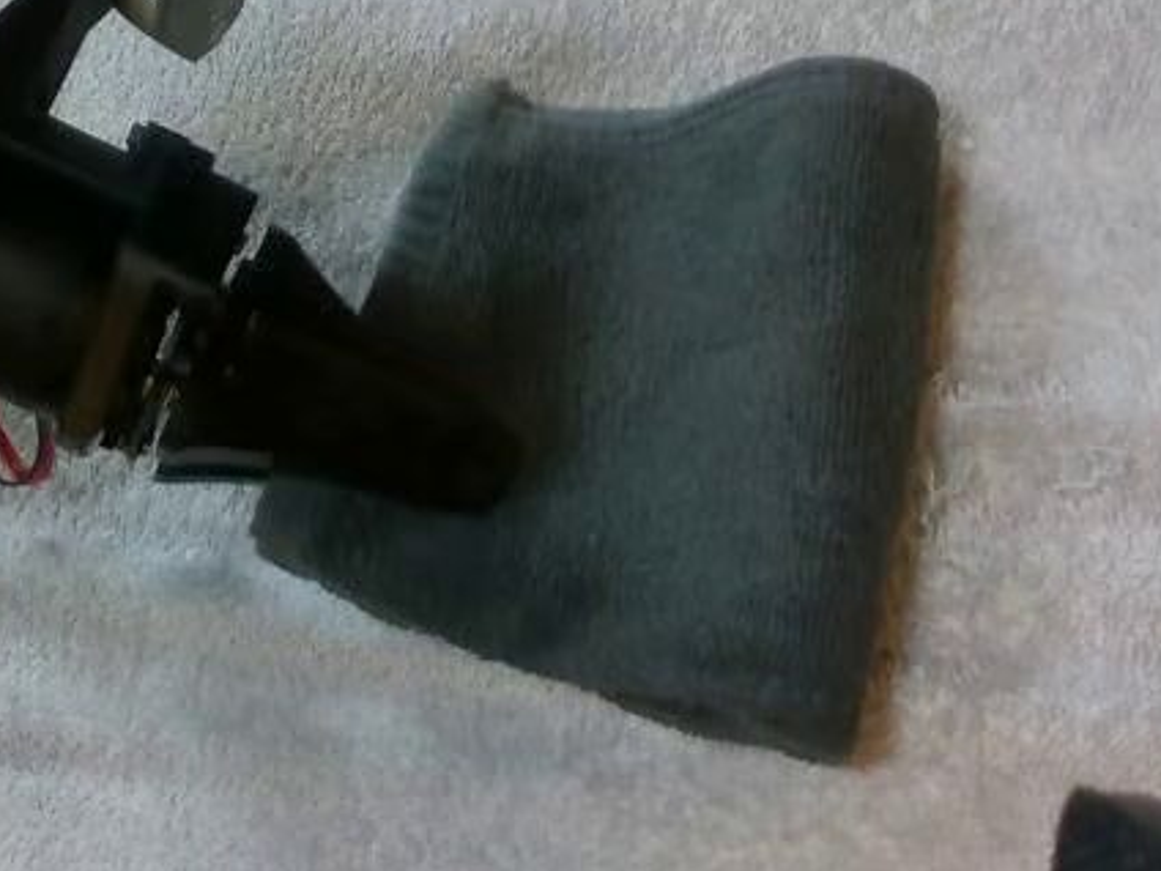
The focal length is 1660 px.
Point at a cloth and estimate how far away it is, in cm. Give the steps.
Pixel: (685, 294)
Opposite edges: (545, 674), (686, 108)
Apparent span = sqrt((686 - 545)**2 + (674 - 108)**2) = 583 px
Physical span ~ 13.8 cm
Depth = focal length * physical span / apparent span = 1660 * 13.8 / 583 = 39.3 cm
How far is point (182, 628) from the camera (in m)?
0.426
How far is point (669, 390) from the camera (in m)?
0.368
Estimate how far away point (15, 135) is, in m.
0.287
